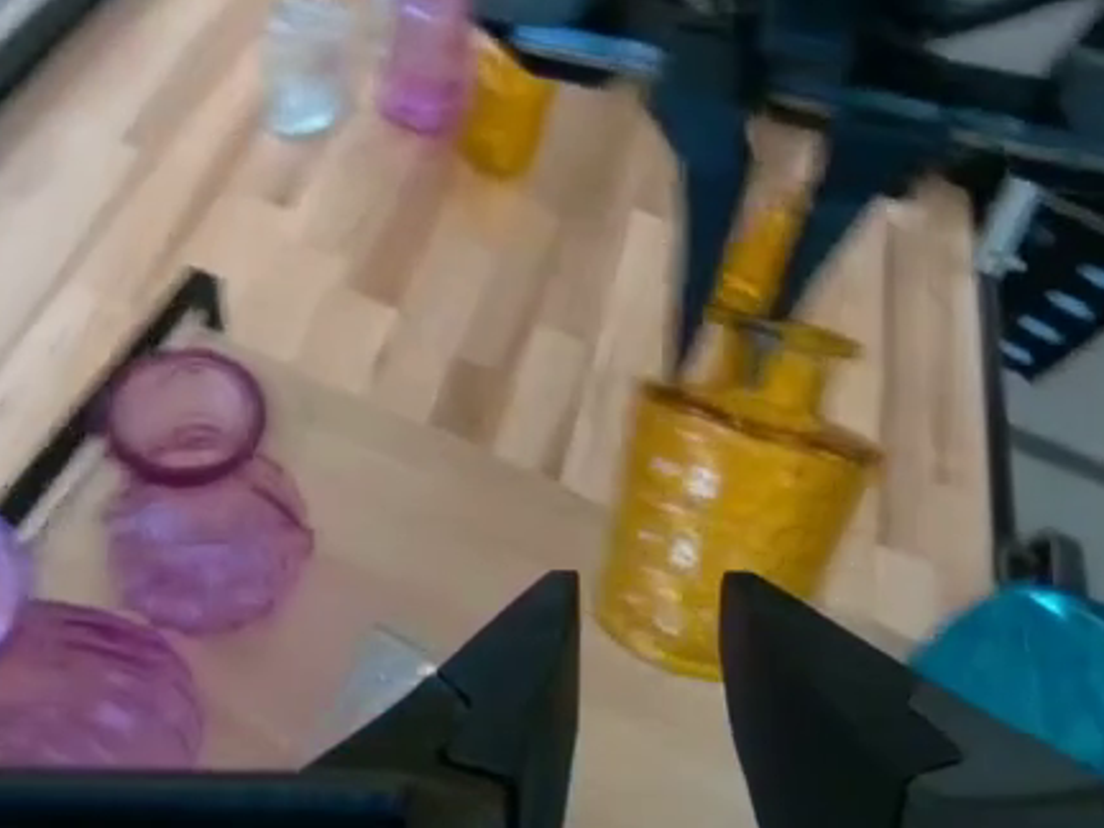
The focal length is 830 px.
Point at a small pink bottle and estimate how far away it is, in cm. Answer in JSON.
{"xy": [430, 52], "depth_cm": 57.1}
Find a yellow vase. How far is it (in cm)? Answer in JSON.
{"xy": [747, 474], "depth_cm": 21.5}
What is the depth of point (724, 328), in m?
0.234
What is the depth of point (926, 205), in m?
0.768
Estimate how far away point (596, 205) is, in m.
0.638
